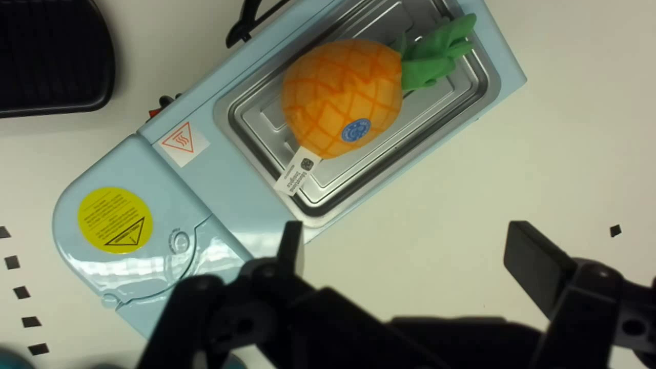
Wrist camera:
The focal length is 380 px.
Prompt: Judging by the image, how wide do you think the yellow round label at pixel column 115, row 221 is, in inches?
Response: 2.5 in.

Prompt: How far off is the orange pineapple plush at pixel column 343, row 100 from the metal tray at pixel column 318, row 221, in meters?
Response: 0.138 m.

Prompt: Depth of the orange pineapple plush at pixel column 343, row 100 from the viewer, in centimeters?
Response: 25.8 cm.

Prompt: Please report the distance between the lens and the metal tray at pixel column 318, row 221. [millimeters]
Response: 359 mm.

